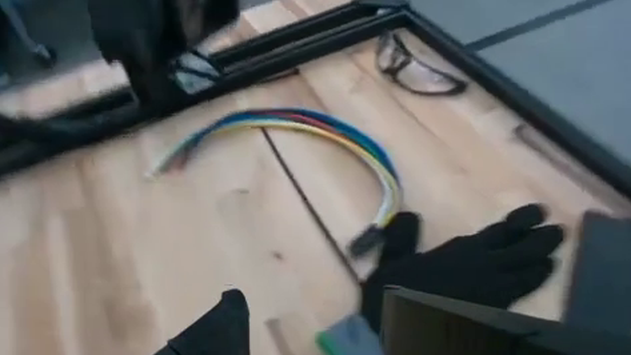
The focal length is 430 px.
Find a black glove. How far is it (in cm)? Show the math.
Location: (472, 259)
Edge pixels: (370, 275), (561, 240)
Size in the image = √((561 - 370)² + (275 - 240)²) = 194 px
Real size ≈ 16.8 cm
Depth = focal length × real size / size in the image = 430 × 16.8 / 194 = 37.2 cm
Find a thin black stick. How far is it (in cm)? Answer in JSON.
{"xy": [306, 202], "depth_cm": 45.9}
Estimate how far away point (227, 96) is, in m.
0.58
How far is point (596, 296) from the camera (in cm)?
35.6
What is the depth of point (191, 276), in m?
0.42
